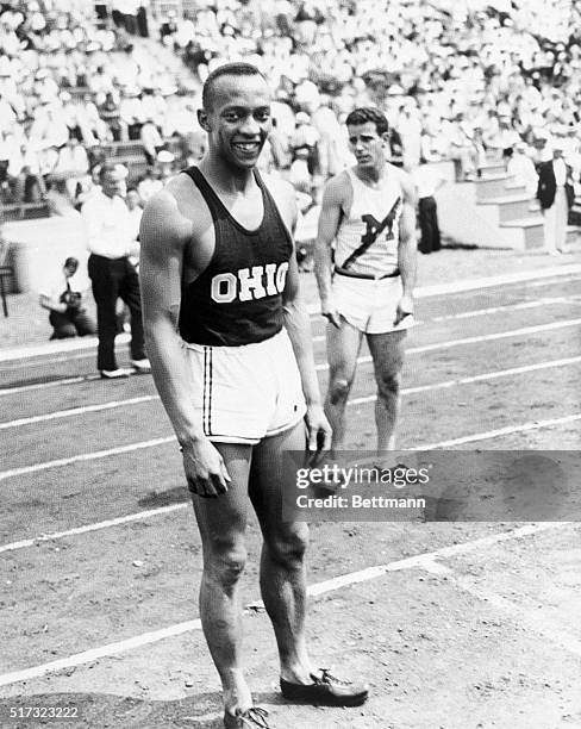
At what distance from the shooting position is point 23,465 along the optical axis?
7.38 m

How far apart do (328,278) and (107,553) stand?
73.5 inches

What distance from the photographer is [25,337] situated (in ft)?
43.1

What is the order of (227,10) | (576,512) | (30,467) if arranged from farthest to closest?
(227,10), (30,467), (576,512)

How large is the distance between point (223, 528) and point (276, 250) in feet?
2.91

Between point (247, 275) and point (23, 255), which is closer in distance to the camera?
point (247, 275)

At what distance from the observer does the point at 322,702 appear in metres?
3.71

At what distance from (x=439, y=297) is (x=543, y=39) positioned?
23.4 ft

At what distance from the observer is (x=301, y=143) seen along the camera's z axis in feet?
58.9

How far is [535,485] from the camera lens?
606 centimetres

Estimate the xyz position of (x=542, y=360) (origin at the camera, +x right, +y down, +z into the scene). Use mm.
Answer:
(2208, -37, 9727)

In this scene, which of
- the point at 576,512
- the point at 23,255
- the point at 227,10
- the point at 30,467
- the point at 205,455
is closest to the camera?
the point at 205,455

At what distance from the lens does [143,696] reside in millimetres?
3836

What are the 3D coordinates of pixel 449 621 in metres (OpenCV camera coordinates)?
(0.62, 1.01, 4.36)

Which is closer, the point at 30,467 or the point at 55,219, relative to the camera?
the point at 30,467

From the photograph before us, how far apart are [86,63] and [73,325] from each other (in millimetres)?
5782

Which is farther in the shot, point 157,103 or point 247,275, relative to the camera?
point 157,103

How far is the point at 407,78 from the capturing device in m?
20.4

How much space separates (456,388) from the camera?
8766 mm

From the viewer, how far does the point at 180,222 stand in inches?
129

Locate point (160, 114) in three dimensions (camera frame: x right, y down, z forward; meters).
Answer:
(-2.02, -3.87, 17.22)

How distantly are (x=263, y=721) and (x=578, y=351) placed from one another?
7.17m

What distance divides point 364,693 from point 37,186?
13108 millimetres
